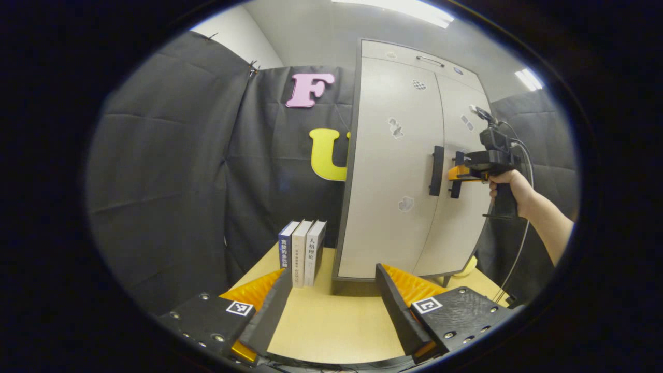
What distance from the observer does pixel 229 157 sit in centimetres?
81.1

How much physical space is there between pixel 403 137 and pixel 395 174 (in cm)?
11.7

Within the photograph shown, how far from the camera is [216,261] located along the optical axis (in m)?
0.665

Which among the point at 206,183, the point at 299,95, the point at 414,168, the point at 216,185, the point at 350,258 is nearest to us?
the point at 414,168

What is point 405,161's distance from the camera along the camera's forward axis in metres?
0.405

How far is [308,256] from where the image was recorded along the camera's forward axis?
0.530 m

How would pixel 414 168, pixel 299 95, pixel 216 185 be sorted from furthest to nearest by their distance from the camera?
1. pixel 299 95
2. pixel 216 185
3. pixel 414 168

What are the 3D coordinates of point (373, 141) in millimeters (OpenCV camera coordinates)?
(110, -139, 404)

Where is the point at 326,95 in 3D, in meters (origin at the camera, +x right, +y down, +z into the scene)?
(-0.029, -0.646, 0.867)

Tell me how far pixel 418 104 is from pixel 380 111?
12.8cm

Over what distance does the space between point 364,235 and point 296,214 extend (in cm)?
55.1

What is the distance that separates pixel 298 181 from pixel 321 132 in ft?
1.094

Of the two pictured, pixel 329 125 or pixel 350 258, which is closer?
pixel 350 258

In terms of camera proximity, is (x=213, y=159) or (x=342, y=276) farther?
(x=213, y=159)

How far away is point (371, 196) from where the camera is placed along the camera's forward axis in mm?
426

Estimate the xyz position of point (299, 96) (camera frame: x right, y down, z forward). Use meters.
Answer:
(-0.195, -0.642, 0.861)

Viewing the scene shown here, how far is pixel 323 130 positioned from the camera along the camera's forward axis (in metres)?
0.860

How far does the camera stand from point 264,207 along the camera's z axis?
0.900 m

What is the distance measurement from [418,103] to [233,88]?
3.259ft

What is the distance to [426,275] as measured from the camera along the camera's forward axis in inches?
17.85

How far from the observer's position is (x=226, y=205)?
817 millimetres

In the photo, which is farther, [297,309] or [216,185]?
[216,185]

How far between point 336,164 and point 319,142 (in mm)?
166
